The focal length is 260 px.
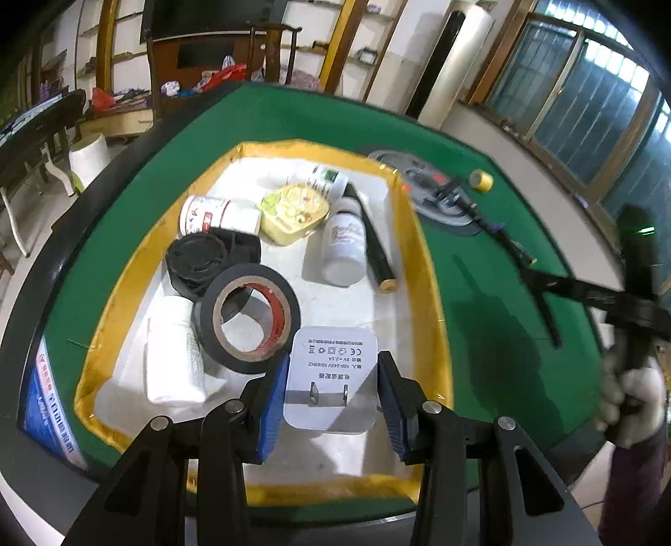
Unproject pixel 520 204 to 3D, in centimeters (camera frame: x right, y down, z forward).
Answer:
(49.5, -22.3, 51.4)

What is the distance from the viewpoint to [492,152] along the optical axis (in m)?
1.323

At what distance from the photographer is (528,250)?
0.366 meters

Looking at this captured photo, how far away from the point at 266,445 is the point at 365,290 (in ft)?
0.492

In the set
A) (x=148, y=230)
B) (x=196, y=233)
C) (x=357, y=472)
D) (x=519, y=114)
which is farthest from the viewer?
(x=519, y=114)

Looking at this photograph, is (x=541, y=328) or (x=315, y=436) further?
(x=541, y=328)

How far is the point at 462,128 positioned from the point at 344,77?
1.059 m

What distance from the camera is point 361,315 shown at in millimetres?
186

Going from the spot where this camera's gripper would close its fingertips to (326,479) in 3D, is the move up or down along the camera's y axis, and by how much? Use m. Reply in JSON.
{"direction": "down", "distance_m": 0.070}

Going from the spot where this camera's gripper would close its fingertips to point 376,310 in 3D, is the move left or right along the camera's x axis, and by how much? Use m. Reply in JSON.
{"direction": "right", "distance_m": 0.034}

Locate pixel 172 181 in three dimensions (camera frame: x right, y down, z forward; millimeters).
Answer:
(-171, -117, 220)

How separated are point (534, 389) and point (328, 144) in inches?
16.81

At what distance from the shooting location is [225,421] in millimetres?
65

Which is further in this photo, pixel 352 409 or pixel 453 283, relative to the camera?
pixel 453 283

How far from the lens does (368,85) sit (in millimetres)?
1575

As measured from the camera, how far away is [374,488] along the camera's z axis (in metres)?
0.092

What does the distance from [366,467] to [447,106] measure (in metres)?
2.230

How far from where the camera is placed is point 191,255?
14.4 centimetres

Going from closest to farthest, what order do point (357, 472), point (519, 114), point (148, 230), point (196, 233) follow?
point (357, 472)
point (196, 233)
point (148, 230)
point (519, 114)

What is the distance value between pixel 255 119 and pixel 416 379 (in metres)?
0.441

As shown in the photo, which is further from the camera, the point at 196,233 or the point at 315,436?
the point at 196,233

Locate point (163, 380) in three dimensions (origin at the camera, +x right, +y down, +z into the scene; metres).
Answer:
(-0.078, 0.042, 0.096)

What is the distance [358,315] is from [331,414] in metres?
0.095

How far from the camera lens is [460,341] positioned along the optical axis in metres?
0.204

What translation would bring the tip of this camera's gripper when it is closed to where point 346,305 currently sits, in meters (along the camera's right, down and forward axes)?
(0.011, -0.024, 0.057)

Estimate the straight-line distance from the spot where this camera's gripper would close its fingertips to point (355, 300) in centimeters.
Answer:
7.0

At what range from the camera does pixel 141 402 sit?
0.351 feet
